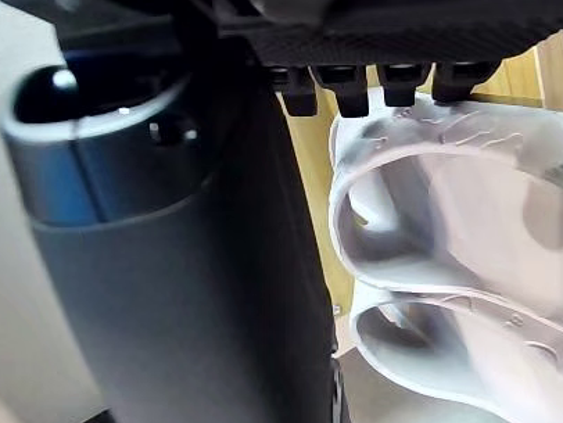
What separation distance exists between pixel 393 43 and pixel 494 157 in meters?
0.053

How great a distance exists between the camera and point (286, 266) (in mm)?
65

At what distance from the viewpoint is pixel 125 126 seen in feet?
0.165

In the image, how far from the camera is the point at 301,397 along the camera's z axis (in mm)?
72

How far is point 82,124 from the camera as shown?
52mm

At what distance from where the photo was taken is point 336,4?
0.164 ft

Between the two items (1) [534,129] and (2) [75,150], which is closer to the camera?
(2) [75,150]

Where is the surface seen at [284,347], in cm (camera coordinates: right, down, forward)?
(0.1, 2.1, 6.7)

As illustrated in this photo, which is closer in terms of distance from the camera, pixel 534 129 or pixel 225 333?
pixel 225 333

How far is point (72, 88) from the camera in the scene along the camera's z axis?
0.192 ft

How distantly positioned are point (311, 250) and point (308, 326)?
0.012 meters

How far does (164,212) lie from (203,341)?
0.064 feet

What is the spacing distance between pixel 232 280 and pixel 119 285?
1.4cm

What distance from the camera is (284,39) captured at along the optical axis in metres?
0.060

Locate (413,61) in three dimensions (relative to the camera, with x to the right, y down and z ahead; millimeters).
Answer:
(23, -26, 69)

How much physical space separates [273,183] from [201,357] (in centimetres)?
2.6

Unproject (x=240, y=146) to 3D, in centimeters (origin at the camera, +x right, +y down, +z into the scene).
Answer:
(-0.5, -0.9, 5.7)

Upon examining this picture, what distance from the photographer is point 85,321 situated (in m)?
0.065

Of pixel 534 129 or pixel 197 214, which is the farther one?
pixel 534 129

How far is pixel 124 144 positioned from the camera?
0.165 ft
